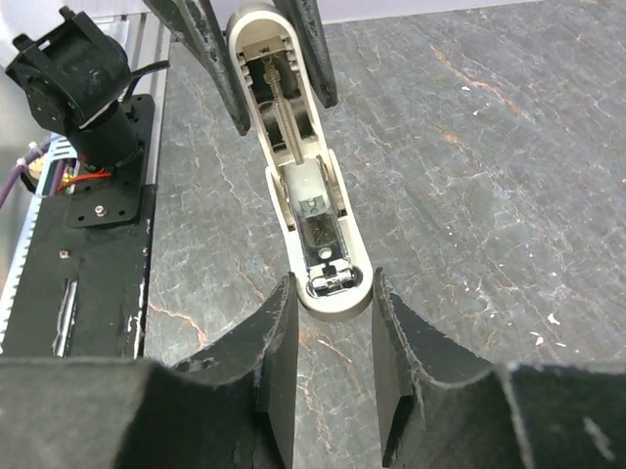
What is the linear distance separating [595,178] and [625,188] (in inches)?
1.23

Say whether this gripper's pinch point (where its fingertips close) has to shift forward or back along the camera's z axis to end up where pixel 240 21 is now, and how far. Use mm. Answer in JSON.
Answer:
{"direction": "back", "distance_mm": 25}

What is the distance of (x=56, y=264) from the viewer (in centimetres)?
41.3

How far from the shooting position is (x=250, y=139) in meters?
0.499

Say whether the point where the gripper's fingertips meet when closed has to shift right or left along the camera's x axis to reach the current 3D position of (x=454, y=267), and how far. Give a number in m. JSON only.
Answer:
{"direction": "right", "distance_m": 0.123}

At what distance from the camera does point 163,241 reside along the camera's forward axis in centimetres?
42.6

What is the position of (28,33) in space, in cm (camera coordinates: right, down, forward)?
(-22.7, -16.1, 35.4)

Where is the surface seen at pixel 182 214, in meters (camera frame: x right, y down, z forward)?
(-0.133, -0.021, 0.444)

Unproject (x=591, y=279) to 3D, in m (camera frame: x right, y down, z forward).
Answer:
(0.255, 0.042, 0.368)

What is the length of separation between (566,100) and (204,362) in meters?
0.576

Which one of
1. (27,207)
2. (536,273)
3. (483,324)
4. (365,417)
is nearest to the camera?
(365,417)

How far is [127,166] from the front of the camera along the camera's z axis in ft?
1.541

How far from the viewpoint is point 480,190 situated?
0.434 m

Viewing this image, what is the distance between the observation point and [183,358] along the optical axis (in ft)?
1.176

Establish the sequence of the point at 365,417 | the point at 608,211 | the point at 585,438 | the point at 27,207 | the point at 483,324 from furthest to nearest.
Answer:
the point at 27,207, the point at 608,211, the point at 483,324, the point at 365,417, the point at 585,438

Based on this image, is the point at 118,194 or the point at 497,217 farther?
the point at 118,194

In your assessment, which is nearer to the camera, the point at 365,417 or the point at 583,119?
the point at 365,417

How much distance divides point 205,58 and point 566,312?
1.180ft

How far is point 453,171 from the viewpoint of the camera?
17.77 inches

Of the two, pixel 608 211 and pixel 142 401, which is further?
pixel 608 211

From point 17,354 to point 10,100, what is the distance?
36.3 cm

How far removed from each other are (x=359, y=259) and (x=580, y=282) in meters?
0.322

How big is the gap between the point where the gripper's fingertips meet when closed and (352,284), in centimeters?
1.0

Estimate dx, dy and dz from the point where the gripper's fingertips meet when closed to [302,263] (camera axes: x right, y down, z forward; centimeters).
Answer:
(-1.2, -0.7, -0.5)

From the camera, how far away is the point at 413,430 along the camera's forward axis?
60 mm

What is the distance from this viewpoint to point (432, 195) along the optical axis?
43.4cm

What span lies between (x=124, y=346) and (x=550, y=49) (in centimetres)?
63.2
